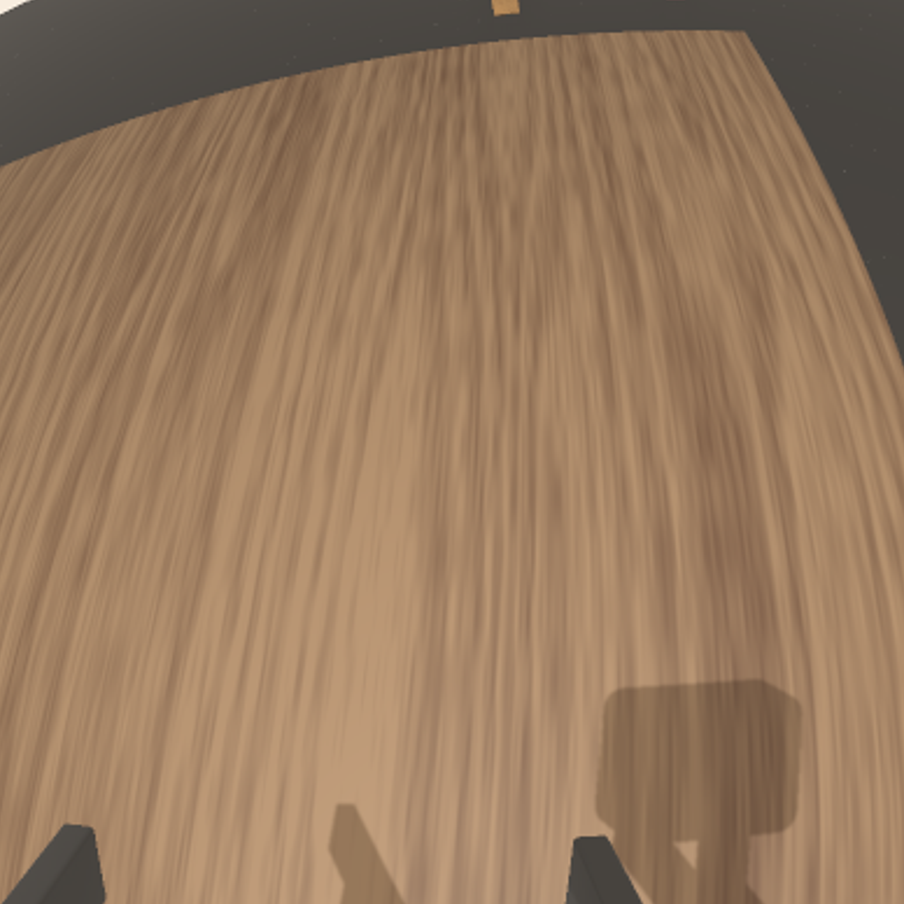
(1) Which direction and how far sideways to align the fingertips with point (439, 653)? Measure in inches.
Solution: right: 1.2 in
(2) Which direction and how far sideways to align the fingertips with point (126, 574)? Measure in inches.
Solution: left: 4.6 in
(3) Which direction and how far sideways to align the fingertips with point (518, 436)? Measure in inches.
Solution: right: 2.8 in
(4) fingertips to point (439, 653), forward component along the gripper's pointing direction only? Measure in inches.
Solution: 6.5 in
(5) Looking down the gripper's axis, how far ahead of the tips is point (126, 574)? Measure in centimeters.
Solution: 22.7 cm
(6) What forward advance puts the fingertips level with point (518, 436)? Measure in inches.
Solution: 8.4 in
